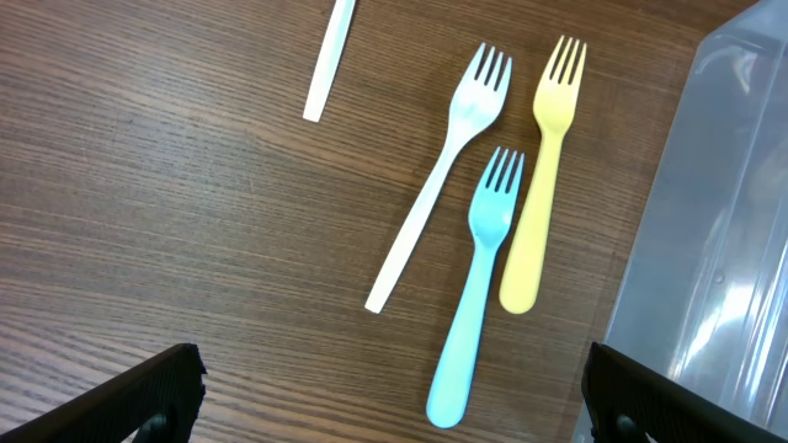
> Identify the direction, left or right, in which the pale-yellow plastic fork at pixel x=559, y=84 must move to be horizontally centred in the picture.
Left
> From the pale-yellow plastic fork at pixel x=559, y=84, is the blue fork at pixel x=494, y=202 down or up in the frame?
Down
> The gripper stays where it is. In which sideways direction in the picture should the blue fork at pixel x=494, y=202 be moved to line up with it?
Left
